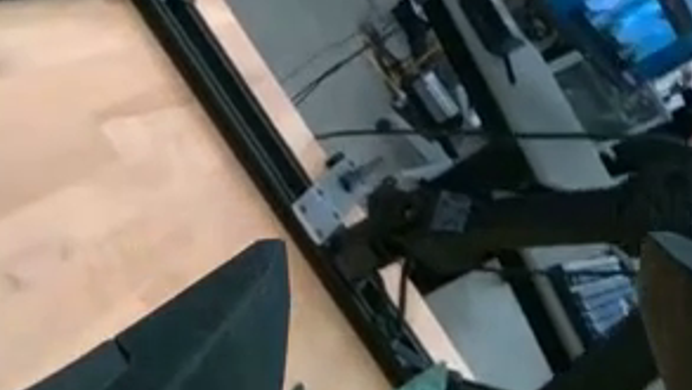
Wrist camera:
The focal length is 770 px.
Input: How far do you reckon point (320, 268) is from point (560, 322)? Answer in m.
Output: Approximately 0.531 m
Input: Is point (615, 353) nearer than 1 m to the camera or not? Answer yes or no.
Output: Yes
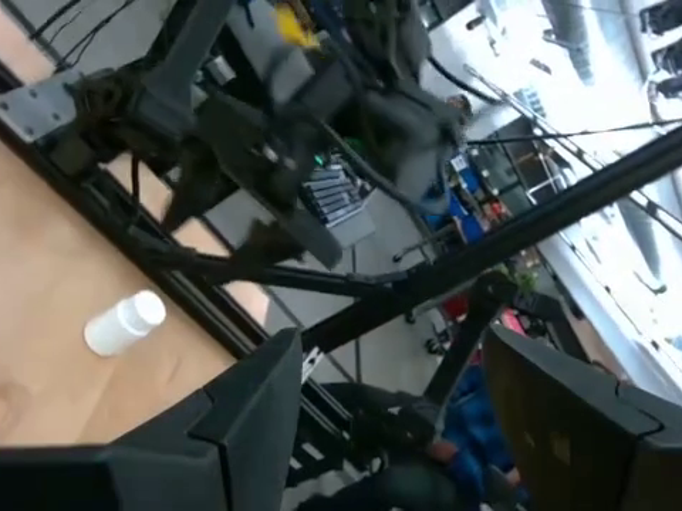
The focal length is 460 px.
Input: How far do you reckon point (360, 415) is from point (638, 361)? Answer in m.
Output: Approximately 4.482 m
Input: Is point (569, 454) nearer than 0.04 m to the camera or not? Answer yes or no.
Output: No
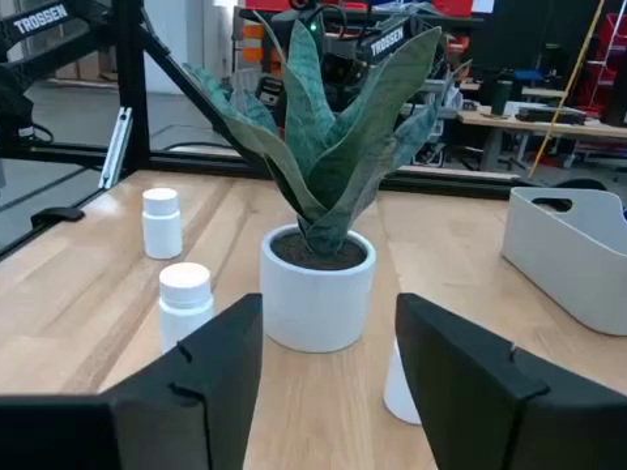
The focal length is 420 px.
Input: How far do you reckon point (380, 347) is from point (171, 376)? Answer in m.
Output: Approximately 0.315 m
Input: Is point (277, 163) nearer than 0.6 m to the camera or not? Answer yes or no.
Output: Yes
